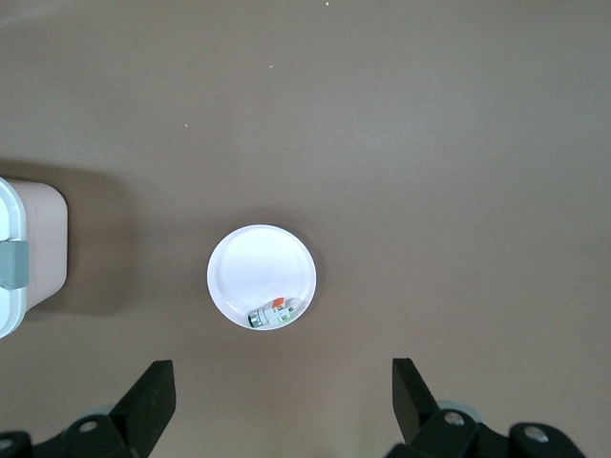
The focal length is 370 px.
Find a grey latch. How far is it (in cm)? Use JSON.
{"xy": [13, 250], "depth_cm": 48.0}
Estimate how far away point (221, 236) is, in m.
0.629
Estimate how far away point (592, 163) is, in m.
0.596
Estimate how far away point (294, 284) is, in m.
0.633
